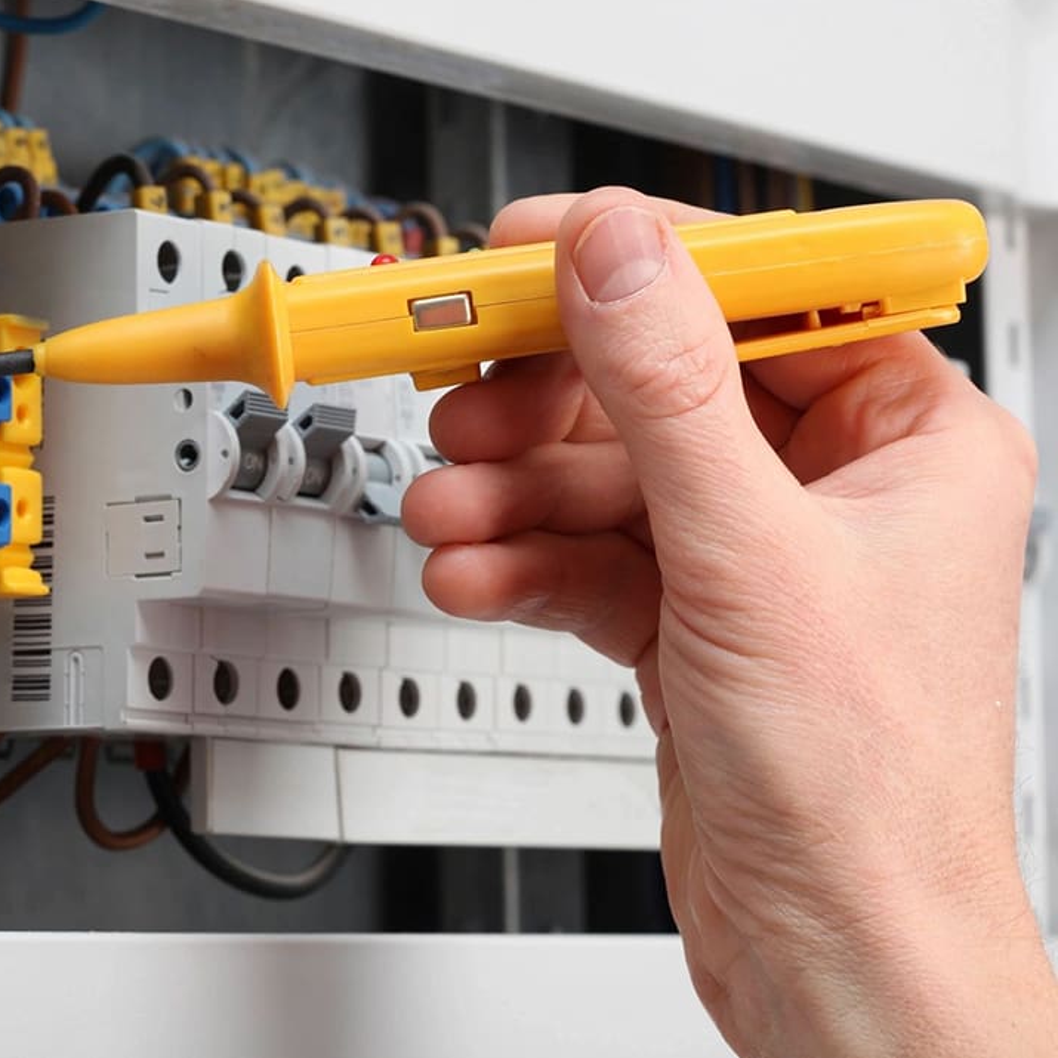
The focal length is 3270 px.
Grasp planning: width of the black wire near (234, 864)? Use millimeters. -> 5mm
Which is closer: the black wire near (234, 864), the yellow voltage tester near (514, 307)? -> the yellow voltage tester
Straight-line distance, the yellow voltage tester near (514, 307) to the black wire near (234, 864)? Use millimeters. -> 172mm
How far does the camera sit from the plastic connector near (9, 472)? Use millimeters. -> 563mm
